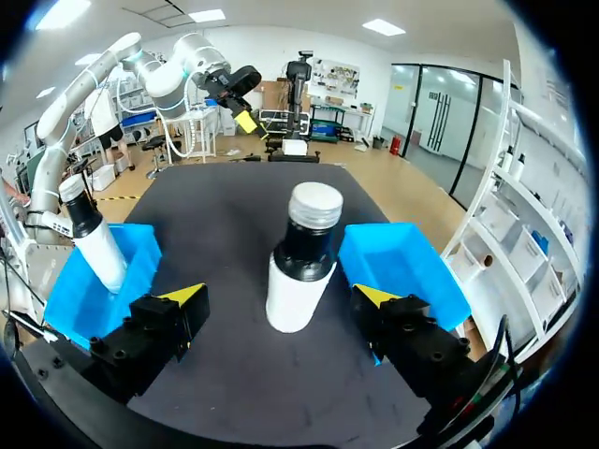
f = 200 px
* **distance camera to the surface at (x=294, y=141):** 2.40 meters.
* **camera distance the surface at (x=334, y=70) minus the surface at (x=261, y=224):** 2.89 meters.
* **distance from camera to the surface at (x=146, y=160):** 2.48 meters.
